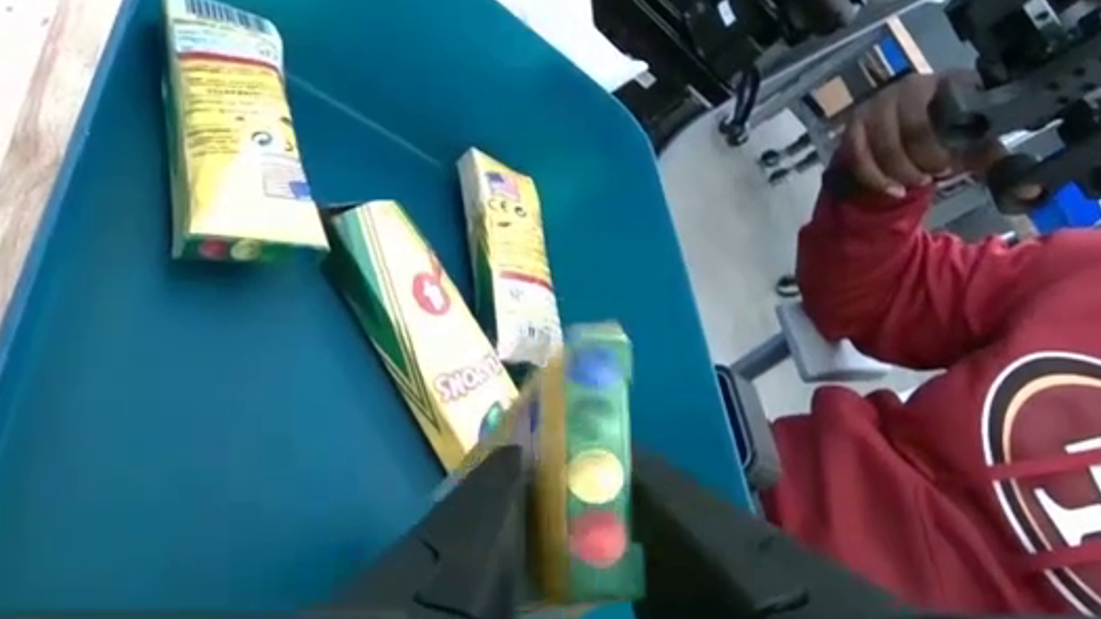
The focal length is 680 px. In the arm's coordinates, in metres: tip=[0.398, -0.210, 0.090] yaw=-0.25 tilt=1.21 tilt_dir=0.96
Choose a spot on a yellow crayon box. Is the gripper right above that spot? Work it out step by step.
Yellow crayon box: pixel (586, 458)
Spot straight below the gripper: (282, 612)
Offset right in the image ≈ -0.014 m, ignoring height (the point only appears right of the landing spot because of the viewpoint)
Offset up in the image ≈ -0.012 m, ignoring height (the point only appears above the landing spot because of the viewpoint)
Image right, in the arm's axes = (cos(yaw), sin(yaw)) = (cos(-0.25), sin(-0.25)) = (0.969, -0.247)
Image up, in the arm's axes = (-sin(yaw), cos(yaw)) = (0.247, 0.969)
Move = offset right × image right + offset up × image up = -0.014 × (0.969, -0.247) + (-0.012) × (0.247, 0.969) = (-0.017, -0.008) m
Goal = tip + move = (0.398, -0.210) + (-0.017, -0.008) = (0.381, -0.218) m
Distance to move = √((-0.017)² + (-0.008)²) = 0.019 m
Lined up (within 0.02 m)? 0.019 < 0.02, so yes
